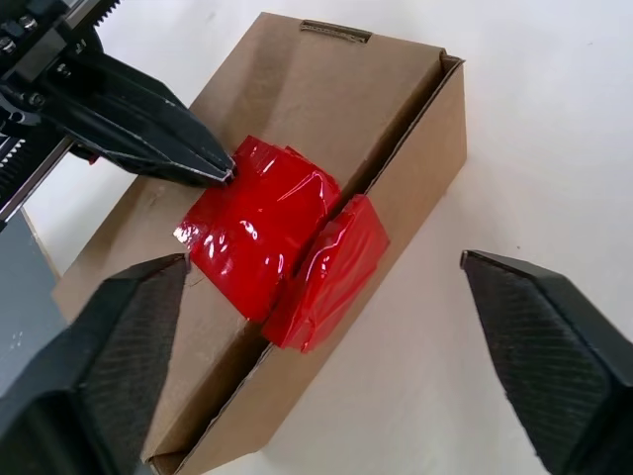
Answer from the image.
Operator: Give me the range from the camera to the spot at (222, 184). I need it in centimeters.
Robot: 12.8 centimeters.
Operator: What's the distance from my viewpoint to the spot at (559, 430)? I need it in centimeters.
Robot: 6.5 centimeters.
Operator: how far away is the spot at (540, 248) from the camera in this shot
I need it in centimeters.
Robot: 14.4 centimeters.
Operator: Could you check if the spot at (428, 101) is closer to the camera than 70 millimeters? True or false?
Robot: False.
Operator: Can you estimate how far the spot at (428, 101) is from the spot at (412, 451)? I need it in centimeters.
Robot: 12.1 centimeters.
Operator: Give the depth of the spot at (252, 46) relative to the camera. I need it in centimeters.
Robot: 15.8 centimeters.
